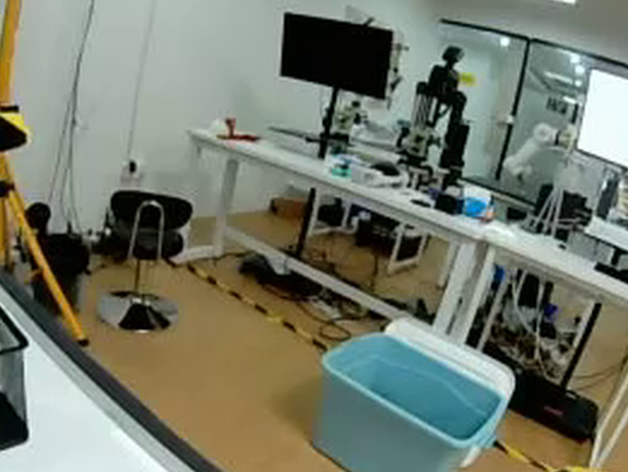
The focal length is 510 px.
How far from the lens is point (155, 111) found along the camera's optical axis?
2.95 m

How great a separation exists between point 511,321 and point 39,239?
252.2cm

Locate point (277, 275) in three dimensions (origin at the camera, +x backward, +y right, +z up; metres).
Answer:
(-2.896, -0.206, -0.227)

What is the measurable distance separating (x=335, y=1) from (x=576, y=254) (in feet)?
10.15

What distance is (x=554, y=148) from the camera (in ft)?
8.75

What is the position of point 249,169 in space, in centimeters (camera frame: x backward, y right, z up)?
(-391.8, -50.2, 51.8)

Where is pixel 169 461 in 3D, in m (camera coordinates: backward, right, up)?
(-0.383, -0.119, -0.189)

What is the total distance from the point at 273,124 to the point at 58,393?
3.62 metres

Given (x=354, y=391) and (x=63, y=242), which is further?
(x=63, y=242)

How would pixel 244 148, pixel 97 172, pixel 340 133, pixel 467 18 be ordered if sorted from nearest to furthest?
pixel 244 148 → pixel 97 172 → pixel 340 133 → pixel 467 18

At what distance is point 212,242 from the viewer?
10.296 feet

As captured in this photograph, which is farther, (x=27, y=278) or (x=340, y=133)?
(x=340, y=133)

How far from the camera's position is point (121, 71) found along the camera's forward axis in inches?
104.02

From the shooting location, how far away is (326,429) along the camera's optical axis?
151.9cm

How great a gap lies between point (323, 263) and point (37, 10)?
2.21 metres

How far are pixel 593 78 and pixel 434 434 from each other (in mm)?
1534

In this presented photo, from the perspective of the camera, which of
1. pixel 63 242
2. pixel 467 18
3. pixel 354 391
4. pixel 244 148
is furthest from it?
pixel 467 18

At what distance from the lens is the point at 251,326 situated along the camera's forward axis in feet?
7.48

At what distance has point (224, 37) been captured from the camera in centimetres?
319.6

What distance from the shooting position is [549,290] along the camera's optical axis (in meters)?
2.81

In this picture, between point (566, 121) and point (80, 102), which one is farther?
point (566, 121)

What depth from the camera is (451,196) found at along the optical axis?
193.2cm

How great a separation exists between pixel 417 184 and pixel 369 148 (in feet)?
2.54
